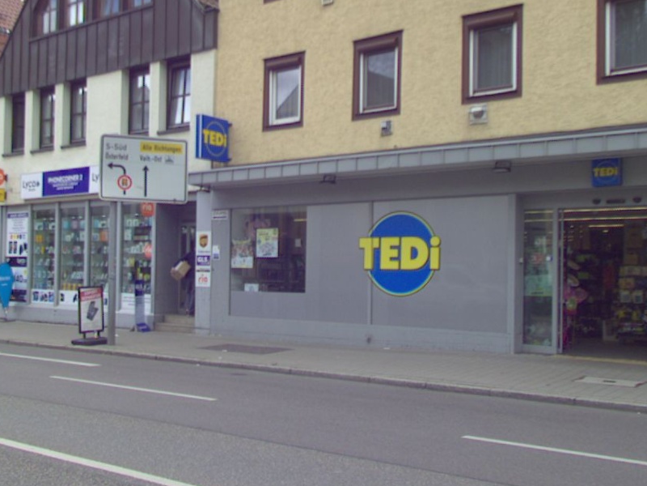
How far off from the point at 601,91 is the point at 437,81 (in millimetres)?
2820

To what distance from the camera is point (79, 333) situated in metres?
18.7

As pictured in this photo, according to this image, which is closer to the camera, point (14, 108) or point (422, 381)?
point (422, 381)

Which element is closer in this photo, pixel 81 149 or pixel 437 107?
pixel 437 107

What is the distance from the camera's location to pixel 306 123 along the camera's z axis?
16.3m

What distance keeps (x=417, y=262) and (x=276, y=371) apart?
3789 millimetres

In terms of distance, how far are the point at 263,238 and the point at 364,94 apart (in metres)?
3.55

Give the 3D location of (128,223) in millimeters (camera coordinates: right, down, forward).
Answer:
(-4789, -455, 19393)

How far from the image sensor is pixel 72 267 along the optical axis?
20647 millimetres

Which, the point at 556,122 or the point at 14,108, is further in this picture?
the point at 14,108

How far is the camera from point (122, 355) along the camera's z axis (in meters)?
14.3

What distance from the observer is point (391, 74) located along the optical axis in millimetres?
15425

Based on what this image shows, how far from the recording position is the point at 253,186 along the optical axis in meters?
16.6

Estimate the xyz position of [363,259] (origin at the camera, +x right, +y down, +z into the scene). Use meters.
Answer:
(0.72, 0.31, 15.46)

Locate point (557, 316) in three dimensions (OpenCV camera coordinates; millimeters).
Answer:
(3746, 1162, 13697)

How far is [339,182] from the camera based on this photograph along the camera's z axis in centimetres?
1570

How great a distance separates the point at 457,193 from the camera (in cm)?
1432

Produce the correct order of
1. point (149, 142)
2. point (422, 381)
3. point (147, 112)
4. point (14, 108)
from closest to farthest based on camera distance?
1. point (422, 381)
2. point (149, 142)
3. point (147, 112)
4. point (14, 108)

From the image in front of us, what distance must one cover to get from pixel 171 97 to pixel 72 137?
146 inches

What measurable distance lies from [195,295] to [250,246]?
2.34 m

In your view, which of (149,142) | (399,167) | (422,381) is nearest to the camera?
(422,381)

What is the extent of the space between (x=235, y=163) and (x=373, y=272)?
4131 millimetres

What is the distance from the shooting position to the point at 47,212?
2127cm
